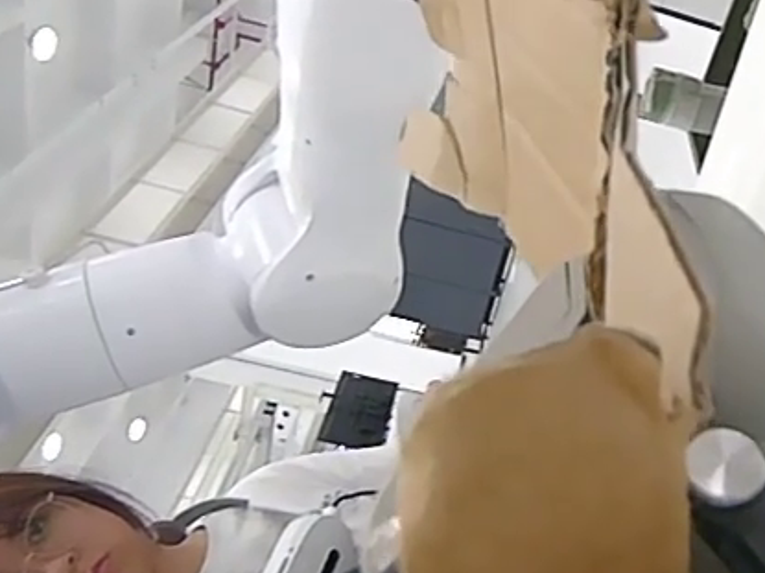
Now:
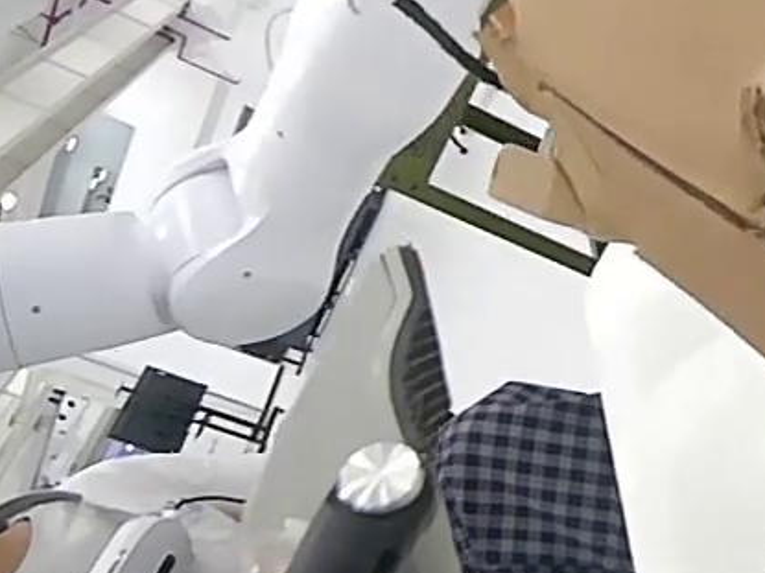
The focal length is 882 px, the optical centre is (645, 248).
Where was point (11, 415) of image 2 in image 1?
[235, 430]
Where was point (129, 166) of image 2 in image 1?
hidden
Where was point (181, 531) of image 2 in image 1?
[341, 526]
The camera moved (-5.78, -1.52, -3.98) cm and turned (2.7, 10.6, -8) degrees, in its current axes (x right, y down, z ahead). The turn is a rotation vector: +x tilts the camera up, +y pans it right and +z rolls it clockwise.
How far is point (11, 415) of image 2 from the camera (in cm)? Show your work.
In image 1: (235, 430)
Lens distortion: too large to triangulate
Depth by eye ≈ 467.0 cm
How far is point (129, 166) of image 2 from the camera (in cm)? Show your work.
In image 1: hidden, so can't triangulate
Depth by eye ≈ 557.7 cm
